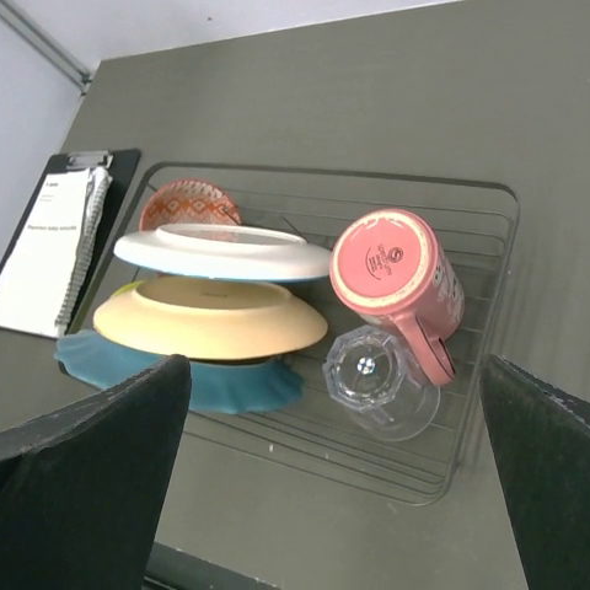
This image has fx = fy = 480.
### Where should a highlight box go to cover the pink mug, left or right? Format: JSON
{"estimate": "right"}

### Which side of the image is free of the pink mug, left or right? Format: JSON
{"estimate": "left"}

